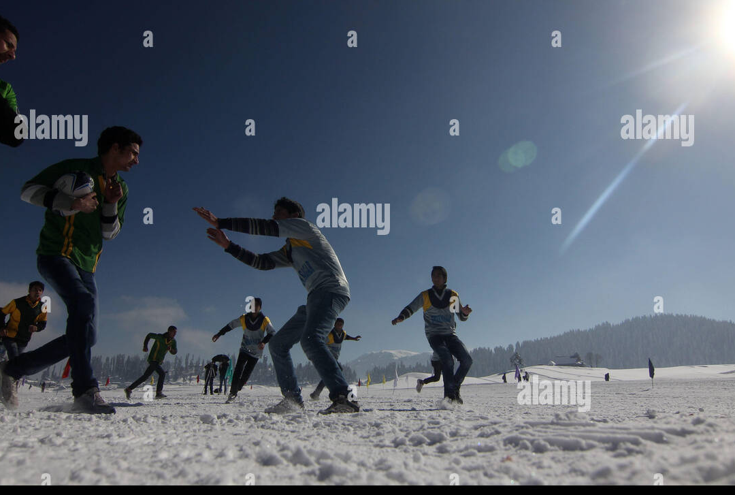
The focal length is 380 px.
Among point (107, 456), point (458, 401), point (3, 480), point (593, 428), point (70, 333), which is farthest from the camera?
point (458, 401)

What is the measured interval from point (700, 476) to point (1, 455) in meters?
2.19

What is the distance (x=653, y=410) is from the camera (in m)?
4.29

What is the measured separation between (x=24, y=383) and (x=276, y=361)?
48.0 m

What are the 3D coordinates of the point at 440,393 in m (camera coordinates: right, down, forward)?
(2.44, 4.94, 12.95)

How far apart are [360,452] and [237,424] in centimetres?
131

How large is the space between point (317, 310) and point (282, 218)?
1.11 metres

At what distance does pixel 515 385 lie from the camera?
1645cm

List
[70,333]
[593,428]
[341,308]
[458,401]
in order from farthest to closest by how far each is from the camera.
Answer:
[458,401] > [341,308] > [70,333] > [593,428]

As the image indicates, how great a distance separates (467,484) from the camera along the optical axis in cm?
116

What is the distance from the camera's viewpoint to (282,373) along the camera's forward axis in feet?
13.6

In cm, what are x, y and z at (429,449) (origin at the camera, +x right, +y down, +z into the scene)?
(27, 88, 167)

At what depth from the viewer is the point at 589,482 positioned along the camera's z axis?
1089mm

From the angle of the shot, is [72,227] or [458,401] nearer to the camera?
[72,227]

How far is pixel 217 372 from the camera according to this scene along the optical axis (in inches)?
638

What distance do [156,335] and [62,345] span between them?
8.20 m

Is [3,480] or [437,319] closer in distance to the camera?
[3,480]

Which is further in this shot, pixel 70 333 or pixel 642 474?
pixel 70 333

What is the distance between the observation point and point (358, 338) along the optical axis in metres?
10.9

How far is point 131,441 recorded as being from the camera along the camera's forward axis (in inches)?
64.9

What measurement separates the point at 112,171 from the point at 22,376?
6.19 feet
